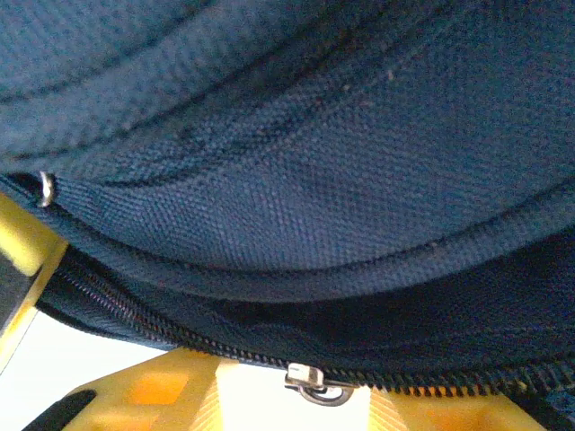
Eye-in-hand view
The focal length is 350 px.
Distance, please: fingertips to the metal zipper slider at 310,375. Use inches.
0.9 inches
